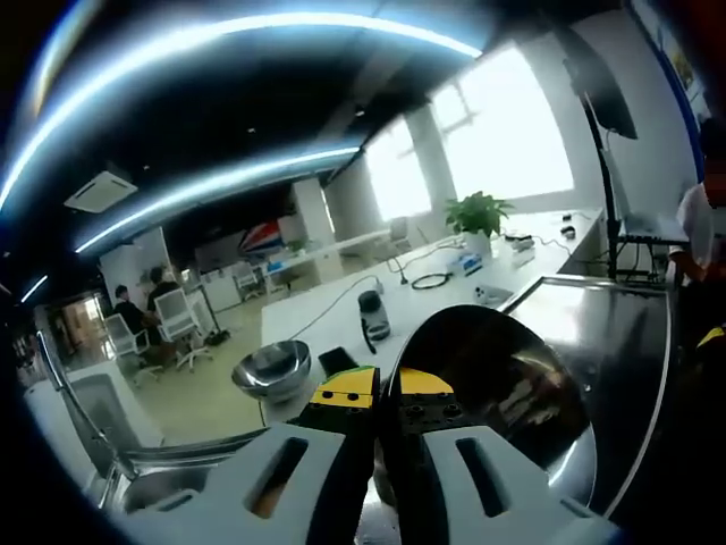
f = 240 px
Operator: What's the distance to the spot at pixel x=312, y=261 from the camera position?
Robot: 380.0 cm
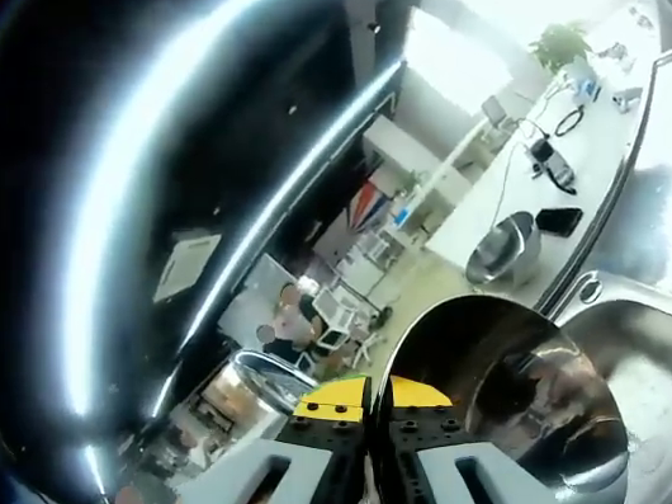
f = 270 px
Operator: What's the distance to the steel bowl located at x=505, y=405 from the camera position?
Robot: 13.9 cm
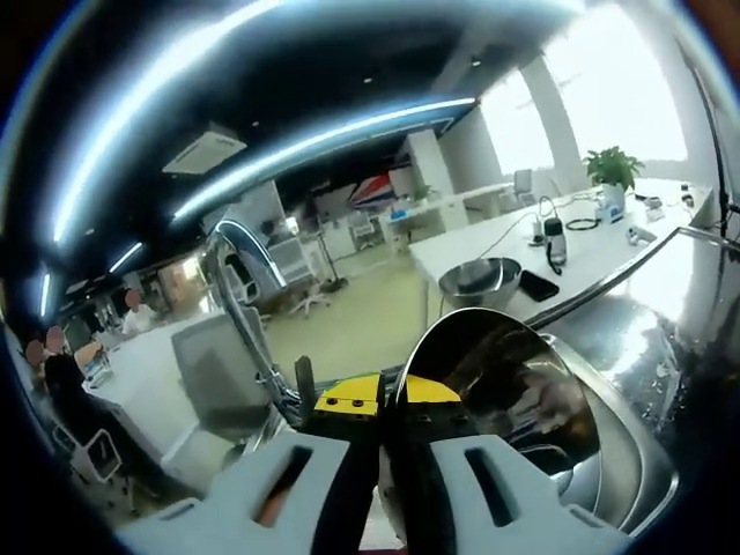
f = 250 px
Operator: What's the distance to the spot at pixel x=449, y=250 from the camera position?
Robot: 109.5 cm
